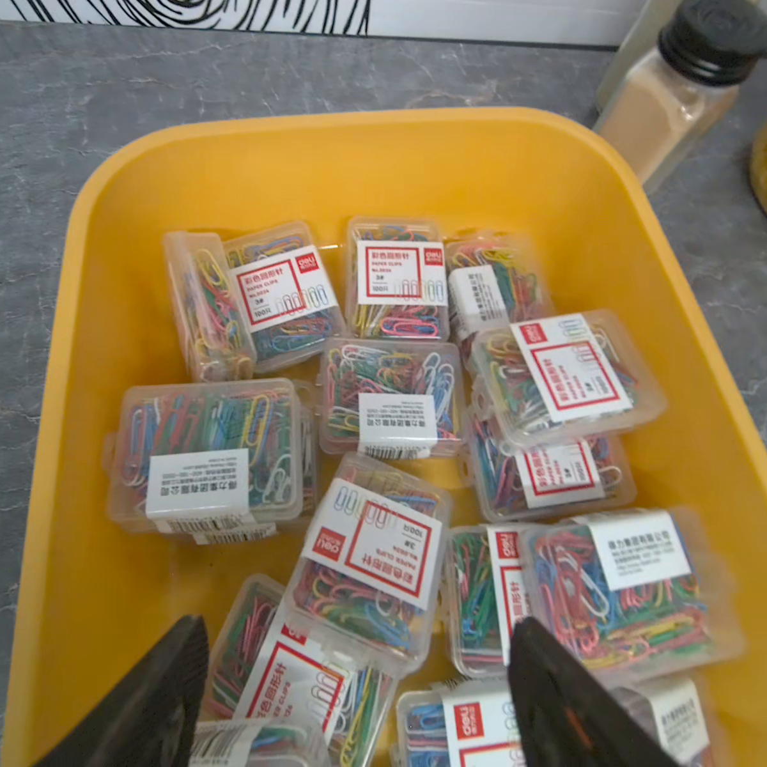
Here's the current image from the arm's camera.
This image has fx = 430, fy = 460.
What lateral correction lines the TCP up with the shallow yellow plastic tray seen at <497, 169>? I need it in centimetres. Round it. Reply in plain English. Centering the tool tip on the shallow yellow plastic tray seen at <497, 169> calls for a sideways translation of 7 cm to the right.
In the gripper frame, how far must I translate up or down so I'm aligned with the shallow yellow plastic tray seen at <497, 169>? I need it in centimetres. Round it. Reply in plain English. The TCP, moving up or down in the gripper's own frame to center on the shallow yellow plastic tray seen at <497, 169>, needs to go 8 cm up.
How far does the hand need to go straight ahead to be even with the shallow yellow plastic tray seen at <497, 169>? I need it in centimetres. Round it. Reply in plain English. For the fingertips to be even with the shallow yellow plastic tray seen at <497, 169>, the arm must advance 19 cm.
